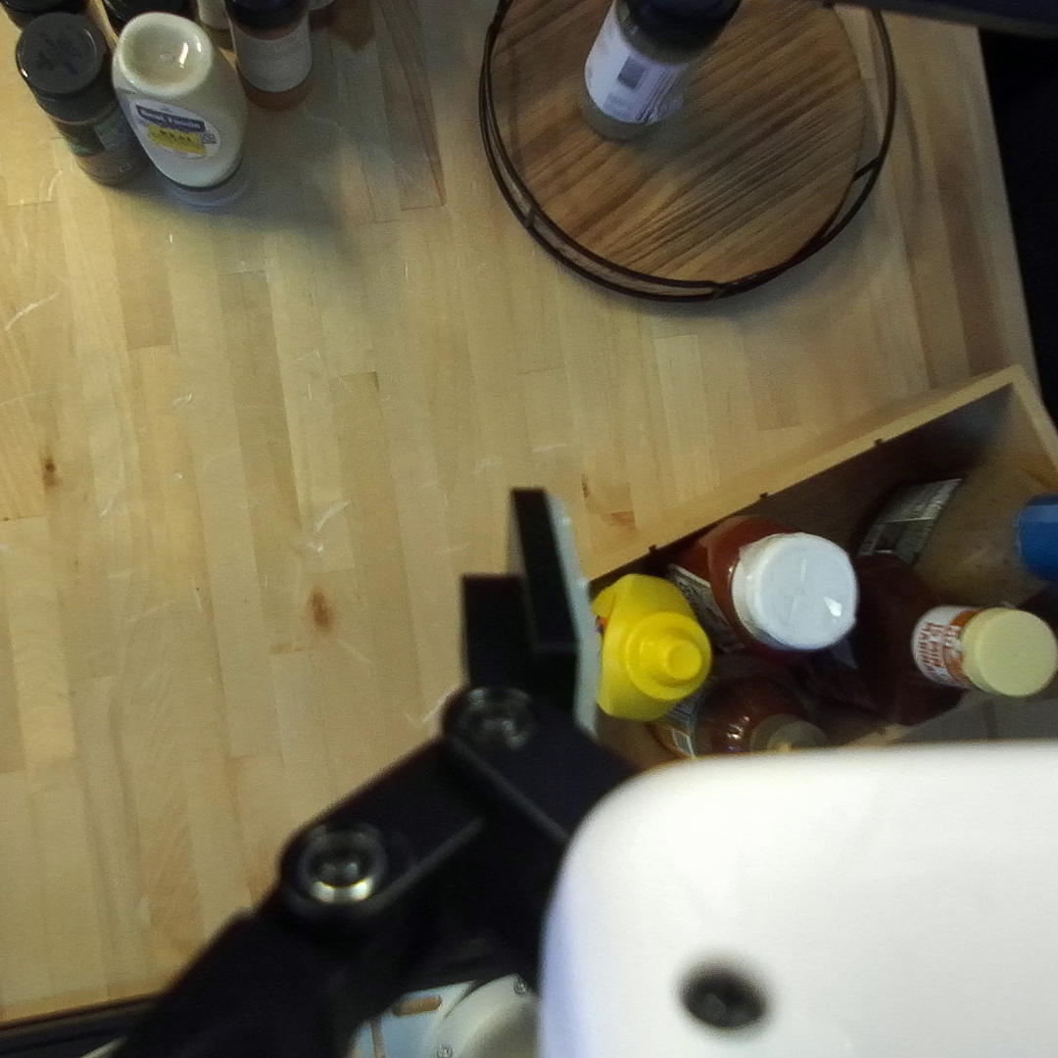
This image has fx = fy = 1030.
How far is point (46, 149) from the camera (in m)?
0.597
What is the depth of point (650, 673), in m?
0.457
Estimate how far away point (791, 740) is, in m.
0.463
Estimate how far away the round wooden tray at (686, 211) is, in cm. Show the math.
Real size ~ 24.2 cm
Edges: (487, 149), (884, 149)
Size in the image = 884 - 487 = 397 px
Distance from the camera = focal length * real size / size in the image = 1030 * 24.2 / 397 = 62.8 cm
